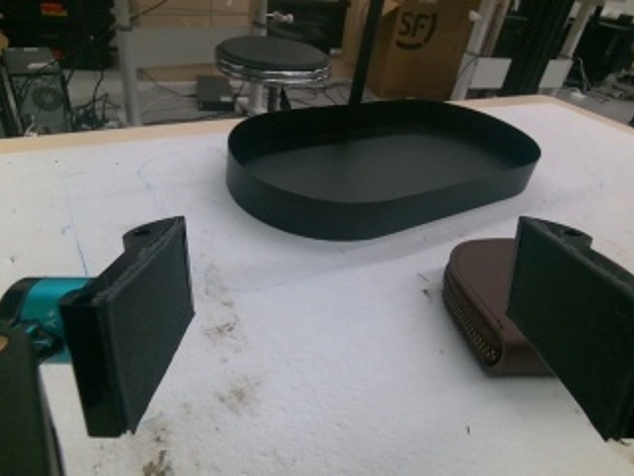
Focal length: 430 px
1. I want to know how far the point at <62, 141> is from the camera. Use centimetres.
About 34.5 centimetres
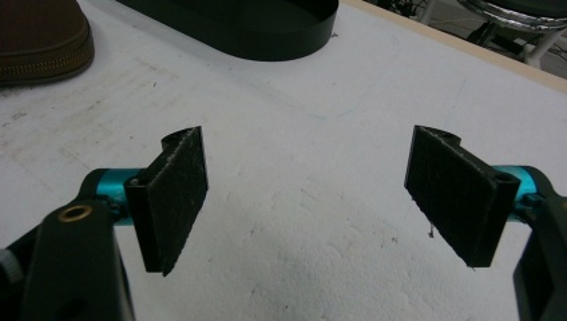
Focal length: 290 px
2. I want to know how far the point at <351, 90> is from the camera. Use centimetres.
About 26.0 centimetres
